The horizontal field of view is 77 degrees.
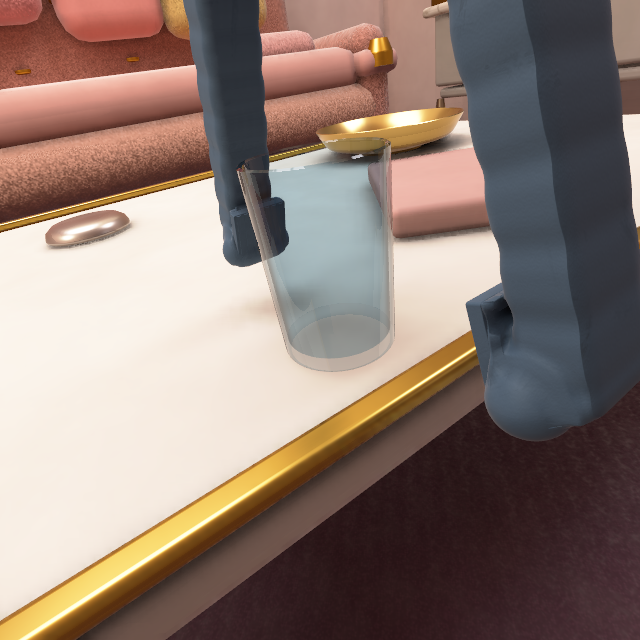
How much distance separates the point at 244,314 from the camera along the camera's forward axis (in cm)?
30.0

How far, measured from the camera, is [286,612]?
0.518 metres

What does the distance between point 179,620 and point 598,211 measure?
19.5 cm

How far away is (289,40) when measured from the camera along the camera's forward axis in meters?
1.624

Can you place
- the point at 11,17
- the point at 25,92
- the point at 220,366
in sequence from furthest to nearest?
the point at 11,17 → the point at 25,92 → the point at 220,366

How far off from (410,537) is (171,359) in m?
0.485

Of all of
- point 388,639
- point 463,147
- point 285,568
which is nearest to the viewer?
point 388,639

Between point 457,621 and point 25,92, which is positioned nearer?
point 457,621

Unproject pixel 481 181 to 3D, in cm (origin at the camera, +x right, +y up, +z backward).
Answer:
(16.5, 14.1, -40.8)

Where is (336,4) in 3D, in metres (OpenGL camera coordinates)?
(0.117, 2.241, -2.841)

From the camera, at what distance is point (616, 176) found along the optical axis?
98 mm

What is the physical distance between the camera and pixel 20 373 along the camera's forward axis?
0.275m

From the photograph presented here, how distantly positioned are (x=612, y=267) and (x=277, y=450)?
13.1cm

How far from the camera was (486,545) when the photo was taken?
1.812 ft

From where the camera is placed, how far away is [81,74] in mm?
1729

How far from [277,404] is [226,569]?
75 millimetres

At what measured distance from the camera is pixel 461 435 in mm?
721

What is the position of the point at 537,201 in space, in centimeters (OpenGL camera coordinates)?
(5.0, 2.7, -9.2)

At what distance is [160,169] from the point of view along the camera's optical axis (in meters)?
1.423

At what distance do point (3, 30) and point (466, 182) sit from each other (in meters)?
2.042

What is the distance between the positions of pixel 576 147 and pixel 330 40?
2.167 m

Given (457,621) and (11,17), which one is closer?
(457,621)

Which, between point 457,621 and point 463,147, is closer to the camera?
point 457,621
